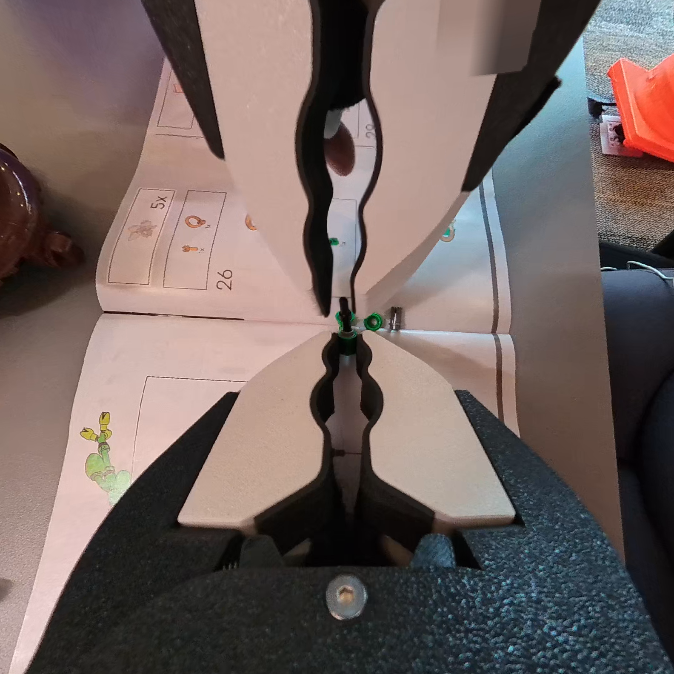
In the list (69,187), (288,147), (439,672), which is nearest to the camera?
(439,672)

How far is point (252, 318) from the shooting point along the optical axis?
0.498 feet

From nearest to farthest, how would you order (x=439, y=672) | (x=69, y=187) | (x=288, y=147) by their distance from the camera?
(x=439, y=672) < (x=288, y=147) < (x=69, y=187)

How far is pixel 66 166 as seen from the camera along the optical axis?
0.177 metres

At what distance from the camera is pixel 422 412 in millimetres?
86

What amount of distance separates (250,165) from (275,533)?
9.0 cm

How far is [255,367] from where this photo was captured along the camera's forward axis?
5.67 inches

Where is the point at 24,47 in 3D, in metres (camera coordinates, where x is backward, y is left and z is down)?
(-0.204, 0.170, -0.157)

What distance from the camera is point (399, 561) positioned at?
0.117 m

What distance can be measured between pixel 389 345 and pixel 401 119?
0.062m

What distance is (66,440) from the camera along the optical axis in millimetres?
134

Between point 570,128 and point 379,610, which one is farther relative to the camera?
point 570,128

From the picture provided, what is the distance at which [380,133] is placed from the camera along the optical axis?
84 millimetres

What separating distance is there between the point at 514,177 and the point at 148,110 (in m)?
0.192

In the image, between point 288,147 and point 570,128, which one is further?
point 570,128

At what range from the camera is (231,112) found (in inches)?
3.48

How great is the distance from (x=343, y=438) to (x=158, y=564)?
0.084 meters

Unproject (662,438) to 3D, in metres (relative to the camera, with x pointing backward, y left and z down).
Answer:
(-0.233, -0.232, 0.073)

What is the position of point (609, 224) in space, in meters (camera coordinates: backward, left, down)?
(-0.997, -0.796, -0.321)

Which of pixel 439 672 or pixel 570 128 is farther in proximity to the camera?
pixel 570 128

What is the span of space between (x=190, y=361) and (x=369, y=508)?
10.3 cm

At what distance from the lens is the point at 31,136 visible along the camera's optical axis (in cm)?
18.3

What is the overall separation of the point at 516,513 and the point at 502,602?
1.9cm
